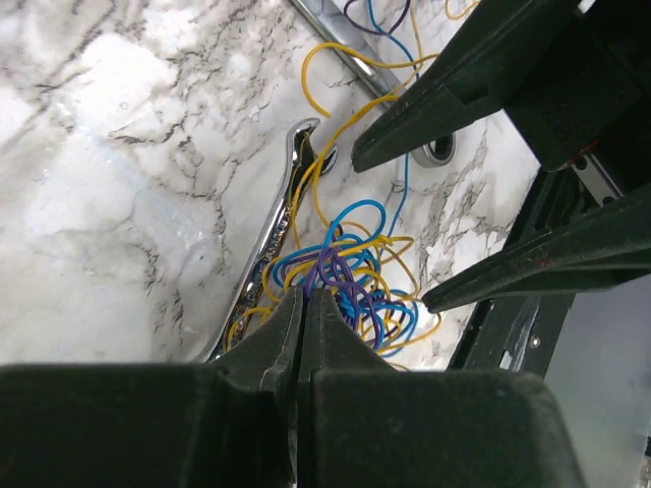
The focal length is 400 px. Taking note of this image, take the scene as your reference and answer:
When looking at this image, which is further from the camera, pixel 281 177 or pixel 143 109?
pixel 281 177

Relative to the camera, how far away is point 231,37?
178 mm

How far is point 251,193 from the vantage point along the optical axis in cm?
18.7

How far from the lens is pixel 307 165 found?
0.203 m

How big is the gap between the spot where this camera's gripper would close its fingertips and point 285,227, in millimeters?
57

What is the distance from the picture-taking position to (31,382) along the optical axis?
0.107ft

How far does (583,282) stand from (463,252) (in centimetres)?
14.6

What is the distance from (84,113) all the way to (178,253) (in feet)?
0.204

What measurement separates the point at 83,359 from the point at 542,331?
1.232 feet

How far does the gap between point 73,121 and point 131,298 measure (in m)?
0.068

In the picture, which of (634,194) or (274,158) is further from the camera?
(274,158)

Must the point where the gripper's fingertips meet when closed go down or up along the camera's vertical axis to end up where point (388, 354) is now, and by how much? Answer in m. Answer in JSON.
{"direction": "down", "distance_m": 0.046}

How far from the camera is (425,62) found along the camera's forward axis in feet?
0.862

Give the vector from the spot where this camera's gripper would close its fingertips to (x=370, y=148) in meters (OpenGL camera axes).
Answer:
(0.023, 0.057, -0.005)

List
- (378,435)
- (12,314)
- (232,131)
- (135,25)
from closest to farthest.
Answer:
(378,435) → (12,314) → (135,25) → (232,131)

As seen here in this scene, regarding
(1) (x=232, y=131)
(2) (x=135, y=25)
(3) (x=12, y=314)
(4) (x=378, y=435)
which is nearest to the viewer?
(4) (x=378, y=435)

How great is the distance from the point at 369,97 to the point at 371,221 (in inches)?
2.84

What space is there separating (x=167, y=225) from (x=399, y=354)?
16.3 cm

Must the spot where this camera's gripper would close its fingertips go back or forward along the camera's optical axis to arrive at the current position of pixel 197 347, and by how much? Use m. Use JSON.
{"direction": "forward", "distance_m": 0.024}

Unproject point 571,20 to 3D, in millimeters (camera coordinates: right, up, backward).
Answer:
(86, 80, -139)

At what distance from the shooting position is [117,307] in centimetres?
15.3

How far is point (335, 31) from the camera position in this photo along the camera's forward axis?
0.680ft

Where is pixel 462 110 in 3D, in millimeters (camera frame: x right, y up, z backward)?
(54, 56, -159)

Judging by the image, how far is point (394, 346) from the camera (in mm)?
243

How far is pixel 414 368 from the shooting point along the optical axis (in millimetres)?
265

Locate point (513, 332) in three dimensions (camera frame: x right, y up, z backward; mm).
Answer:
(162, -74, -347)

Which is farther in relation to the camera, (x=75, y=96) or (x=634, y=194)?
(x=75, y=96)
